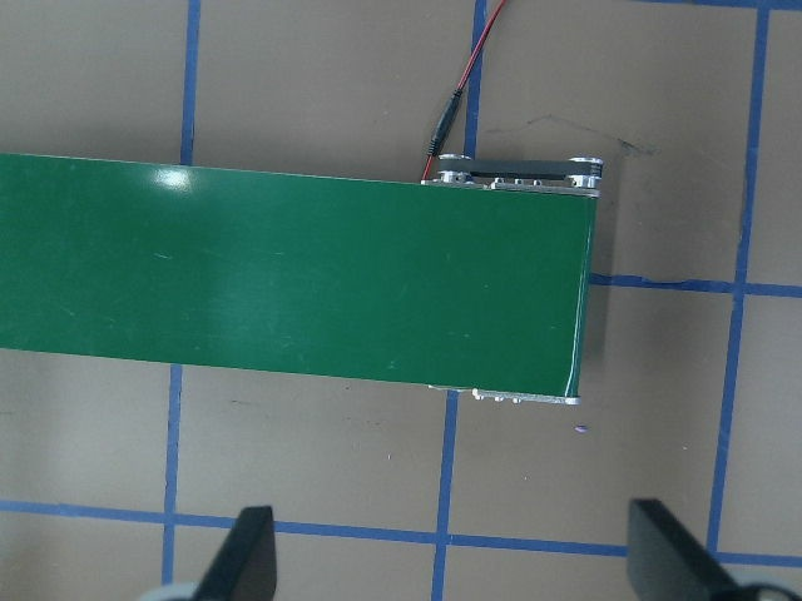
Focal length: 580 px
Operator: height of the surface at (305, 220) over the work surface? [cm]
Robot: 7.0cm
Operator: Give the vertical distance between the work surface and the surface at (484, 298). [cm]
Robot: 7.1cm
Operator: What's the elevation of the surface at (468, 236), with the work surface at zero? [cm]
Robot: 7.1cm
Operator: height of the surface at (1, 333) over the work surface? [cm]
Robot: 7.1cm
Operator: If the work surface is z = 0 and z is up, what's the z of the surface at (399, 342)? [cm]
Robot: 7.2cm
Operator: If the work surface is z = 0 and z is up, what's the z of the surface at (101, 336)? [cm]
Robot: 7.1cm
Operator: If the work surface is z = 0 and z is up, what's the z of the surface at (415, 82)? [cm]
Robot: 0.0cm
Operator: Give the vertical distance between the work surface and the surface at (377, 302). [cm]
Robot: 7.2cm
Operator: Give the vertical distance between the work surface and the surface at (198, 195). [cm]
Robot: 7.0cm
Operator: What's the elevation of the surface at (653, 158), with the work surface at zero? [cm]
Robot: 0.0cm
